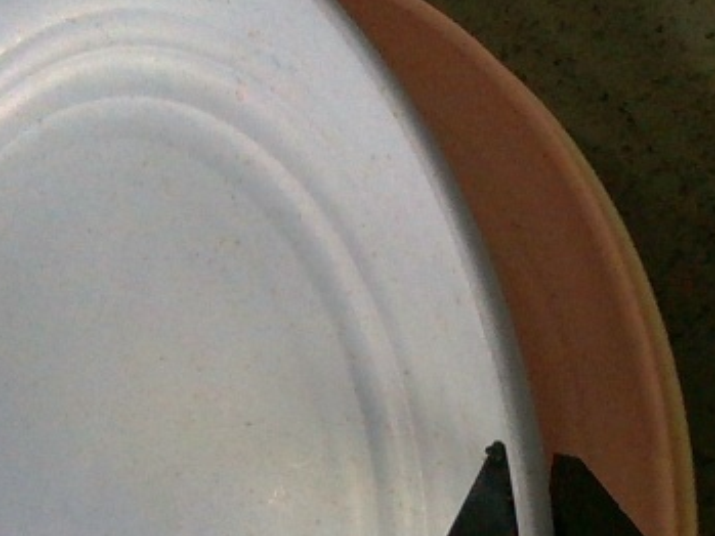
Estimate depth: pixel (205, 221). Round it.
6 in.
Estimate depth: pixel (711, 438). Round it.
5 in.
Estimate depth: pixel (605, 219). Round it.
5 in.
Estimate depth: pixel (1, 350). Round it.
7 in.
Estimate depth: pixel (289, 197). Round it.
5 in.
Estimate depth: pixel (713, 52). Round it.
6 in.
